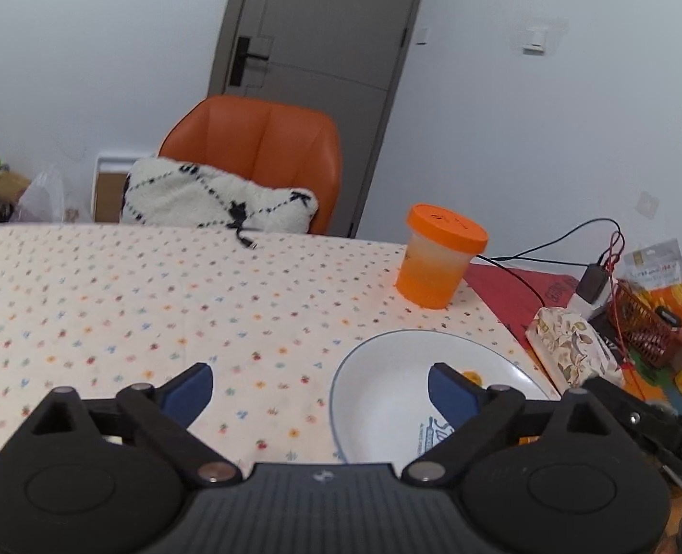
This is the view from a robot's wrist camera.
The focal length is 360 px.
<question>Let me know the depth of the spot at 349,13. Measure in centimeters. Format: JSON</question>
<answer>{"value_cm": 132.1}</answer>
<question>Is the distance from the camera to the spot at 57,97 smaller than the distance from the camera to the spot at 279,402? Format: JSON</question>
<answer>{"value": false}</answer>
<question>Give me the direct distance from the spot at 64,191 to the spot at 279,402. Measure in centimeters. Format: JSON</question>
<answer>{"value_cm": 148.4}</answer>
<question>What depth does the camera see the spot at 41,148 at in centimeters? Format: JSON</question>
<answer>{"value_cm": 112.9}</answer>
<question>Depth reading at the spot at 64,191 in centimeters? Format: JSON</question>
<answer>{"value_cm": 113.5}</answer>
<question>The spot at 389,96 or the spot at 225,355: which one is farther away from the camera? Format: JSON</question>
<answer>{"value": "spot at 389,96"}</answer>
